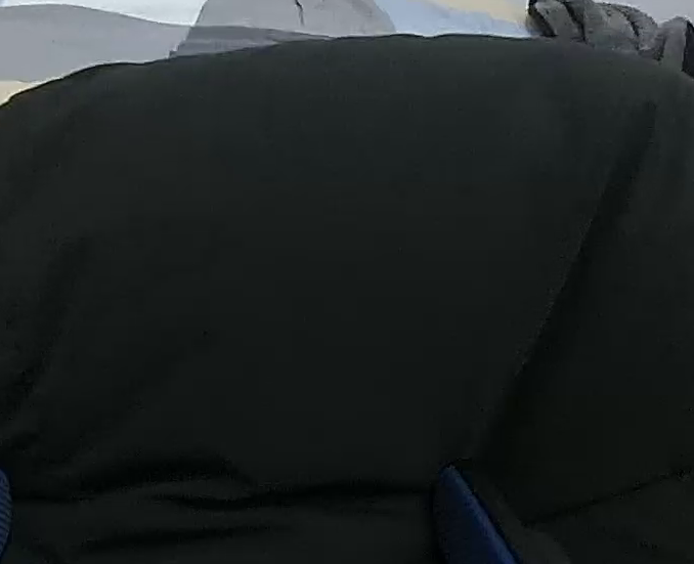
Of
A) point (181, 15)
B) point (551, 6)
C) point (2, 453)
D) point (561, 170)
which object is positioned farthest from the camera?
point (551, 6)

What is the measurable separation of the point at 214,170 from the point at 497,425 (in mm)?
69

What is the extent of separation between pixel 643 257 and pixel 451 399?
0.05m

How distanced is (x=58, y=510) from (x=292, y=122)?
0.268 feet

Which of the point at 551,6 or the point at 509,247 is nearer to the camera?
the point at 509,247

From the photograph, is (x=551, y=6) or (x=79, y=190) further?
(x=551, y=6)

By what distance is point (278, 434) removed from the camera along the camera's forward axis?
0.10 m

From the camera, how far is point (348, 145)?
4.40 inches

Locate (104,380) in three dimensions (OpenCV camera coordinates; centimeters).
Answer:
(-4.0, 1.7, 9.9)

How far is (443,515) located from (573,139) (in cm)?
7.6

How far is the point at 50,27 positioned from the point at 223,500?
1.480 feet

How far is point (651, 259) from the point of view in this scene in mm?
119

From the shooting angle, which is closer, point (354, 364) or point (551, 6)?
point (354, 364)

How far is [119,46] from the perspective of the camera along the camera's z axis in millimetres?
417

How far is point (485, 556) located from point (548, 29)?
2.176ft

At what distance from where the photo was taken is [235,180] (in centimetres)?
10.7

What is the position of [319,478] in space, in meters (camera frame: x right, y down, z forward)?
(-0.004, 0.033, 0.103)

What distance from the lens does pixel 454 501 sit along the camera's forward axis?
0.334ft

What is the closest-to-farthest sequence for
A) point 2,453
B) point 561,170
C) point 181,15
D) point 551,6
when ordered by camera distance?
point 2,453 < point 561,170 < point 181,15 < point 551,6

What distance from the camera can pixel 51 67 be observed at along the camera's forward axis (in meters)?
0.37

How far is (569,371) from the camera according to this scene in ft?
0.38

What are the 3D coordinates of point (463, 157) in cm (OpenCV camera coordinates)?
(2.2, -2.3, 11.5)

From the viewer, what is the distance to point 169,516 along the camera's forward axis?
98mm
